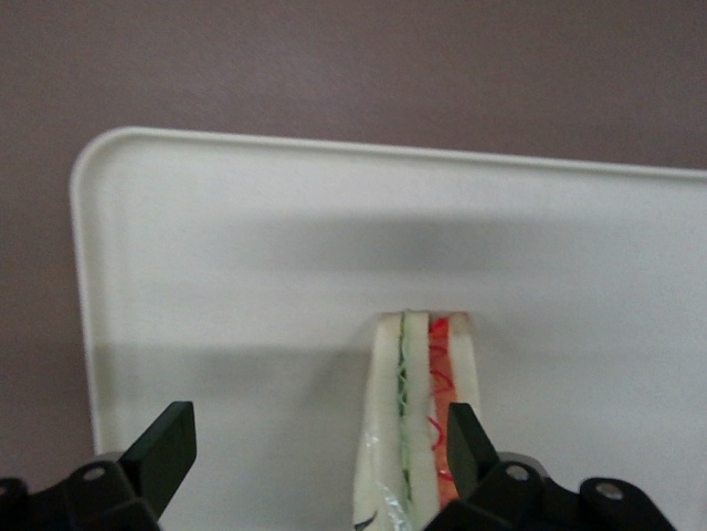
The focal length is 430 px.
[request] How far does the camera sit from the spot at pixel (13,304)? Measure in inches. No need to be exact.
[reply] 9
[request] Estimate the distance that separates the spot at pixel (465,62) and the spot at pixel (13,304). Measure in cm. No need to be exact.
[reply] 27
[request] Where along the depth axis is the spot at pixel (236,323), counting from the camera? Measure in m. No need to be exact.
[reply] 0.23
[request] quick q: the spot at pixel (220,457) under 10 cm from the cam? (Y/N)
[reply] N.
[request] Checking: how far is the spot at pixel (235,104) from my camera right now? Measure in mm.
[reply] 207
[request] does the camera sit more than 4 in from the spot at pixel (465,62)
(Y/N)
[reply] Y.
